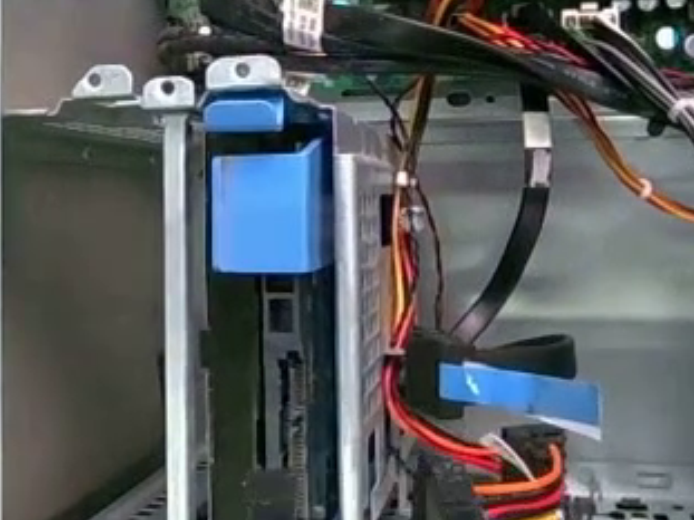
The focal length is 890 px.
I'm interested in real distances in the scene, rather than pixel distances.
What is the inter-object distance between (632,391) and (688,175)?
0.268 ft

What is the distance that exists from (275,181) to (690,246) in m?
0.195

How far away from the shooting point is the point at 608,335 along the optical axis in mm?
336

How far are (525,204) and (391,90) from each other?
58 mm

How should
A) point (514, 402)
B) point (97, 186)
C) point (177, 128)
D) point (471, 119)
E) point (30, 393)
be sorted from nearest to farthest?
point (514, 402) < point (177, 128) < point (30, 393) < point (97, 186) < point (471, 119)

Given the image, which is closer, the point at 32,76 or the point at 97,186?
the point at 32,76

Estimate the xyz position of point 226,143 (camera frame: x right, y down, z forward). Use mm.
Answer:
(-27, -26, 197)

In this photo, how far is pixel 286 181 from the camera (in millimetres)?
194

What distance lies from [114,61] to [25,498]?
0.472 ft

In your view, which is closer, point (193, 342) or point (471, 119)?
point (193, 342)

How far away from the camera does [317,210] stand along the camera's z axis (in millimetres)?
200

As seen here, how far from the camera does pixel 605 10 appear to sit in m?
0.289

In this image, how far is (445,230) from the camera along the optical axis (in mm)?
344

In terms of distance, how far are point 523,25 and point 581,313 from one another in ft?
0.363

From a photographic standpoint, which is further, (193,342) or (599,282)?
(599,282)

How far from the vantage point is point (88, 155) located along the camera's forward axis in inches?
11.31

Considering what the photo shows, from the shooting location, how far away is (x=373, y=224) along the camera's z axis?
241mm

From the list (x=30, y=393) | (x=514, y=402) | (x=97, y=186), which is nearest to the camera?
(x=514, y=402)

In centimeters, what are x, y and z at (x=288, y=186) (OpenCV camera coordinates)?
(-1.3, -1.6, 19.4)

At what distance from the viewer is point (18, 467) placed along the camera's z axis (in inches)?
9.42

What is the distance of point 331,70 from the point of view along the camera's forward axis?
0.894 feet

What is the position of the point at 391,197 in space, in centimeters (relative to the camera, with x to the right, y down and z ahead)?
(1.4, -2.0, 27.3)

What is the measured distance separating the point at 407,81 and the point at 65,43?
0.357 feet
